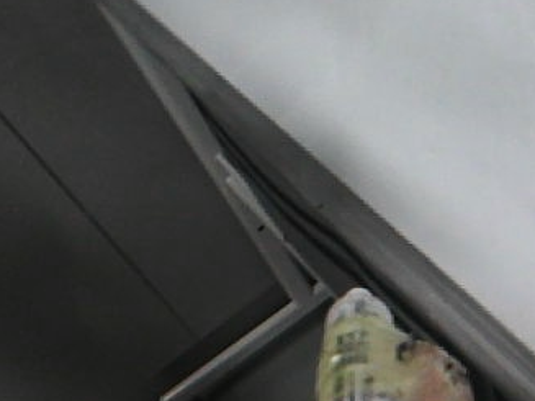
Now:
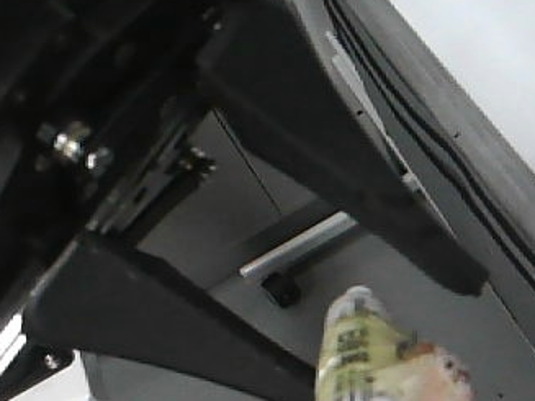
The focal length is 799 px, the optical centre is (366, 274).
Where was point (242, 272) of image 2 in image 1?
out of view
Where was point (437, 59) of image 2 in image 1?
[295, 138]
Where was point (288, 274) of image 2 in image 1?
[210, 398]
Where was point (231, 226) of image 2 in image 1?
[146, 355]
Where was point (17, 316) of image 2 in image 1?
moved
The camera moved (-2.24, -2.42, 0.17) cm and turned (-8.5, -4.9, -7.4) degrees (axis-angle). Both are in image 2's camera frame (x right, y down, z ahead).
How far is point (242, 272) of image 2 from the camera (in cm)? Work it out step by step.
Match in image 1: out of view, so can't triangulate
Depth by eye: about 138.0 cm
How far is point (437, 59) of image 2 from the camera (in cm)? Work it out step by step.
Match in image 1: (295, 138)
Lens distortion: small
Corrected for the turn = (295, 138) rotated by (8.5, 4.9, 7.4) degrees = (389, 9)
Parallax in y = 9 - 59 = -50 px
Pixels from centre = 9 - 274 = -265 px
Depth = (focal length * move down - pixels from centre * move ahead) / parallax = (799 * (-2.42) - (-265) * 0.17) / (-50) = (-1933.58 - (-45.05)) / (-50) = -1888.53 / (-50) = 37.8 cm
